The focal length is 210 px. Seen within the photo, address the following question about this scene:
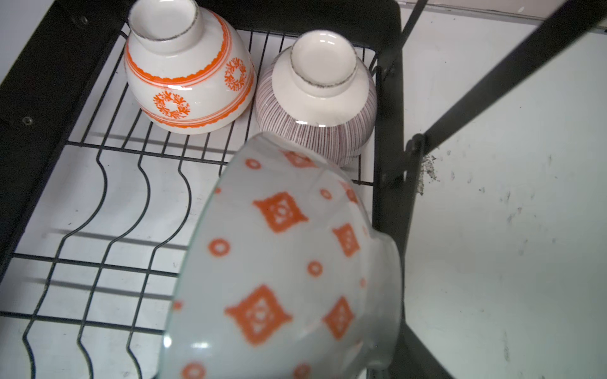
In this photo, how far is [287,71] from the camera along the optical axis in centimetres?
15.8

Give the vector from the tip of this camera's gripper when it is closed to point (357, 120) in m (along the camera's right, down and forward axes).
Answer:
(0.044, -0.098, 0.070)

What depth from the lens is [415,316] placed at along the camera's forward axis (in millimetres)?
187

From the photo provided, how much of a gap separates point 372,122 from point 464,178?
0.128 meters

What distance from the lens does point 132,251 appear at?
179mm

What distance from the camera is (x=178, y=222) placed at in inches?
7.41

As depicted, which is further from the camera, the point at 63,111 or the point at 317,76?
the point at 63,111

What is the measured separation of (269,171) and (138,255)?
18.2 centimetres

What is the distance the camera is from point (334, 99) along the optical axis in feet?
0.500

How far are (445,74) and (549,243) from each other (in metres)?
0.201

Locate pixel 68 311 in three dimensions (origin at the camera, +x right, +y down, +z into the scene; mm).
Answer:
(-184, 92, 167)

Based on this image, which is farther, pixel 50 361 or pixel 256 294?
pixel 50 361

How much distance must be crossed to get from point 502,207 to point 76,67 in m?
0.421

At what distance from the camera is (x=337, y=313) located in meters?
0.054

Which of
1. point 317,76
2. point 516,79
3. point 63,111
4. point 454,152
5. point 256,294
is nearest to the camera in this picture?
point 256,294

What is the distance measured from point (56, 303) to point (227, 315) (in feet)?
0.742

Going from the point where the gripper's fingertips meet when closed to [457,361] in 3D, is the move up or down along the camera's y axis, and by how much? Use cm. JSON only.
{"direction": "down", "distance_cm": 8.8}

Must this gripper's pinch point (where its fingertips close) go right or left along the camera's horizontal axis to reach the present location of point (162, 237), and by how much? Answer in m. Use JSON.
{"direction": "left", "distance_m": 0.120}

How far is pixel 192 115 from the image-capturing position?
0.175 metres

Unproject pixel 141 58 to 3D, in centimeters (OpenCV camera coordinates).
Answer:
(-11.8, -8.8, 15.6)

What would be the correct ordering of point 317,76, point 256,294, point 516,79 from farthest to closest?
1. point 317,76
2. point 516,79
3. point 256,294

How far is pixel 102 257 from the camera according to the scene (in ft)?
0.579

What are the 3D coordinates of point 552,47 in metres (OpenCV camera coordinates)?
(0.070, -0.037, 0.060)

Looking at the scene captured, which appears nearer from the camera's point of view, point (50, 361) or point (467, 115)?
point (467, 115)

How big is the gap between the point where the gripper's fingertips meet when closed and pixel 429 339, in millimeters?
159

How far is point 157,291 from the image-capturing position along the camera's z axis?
172mm

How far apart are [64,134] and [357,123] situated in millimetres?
245
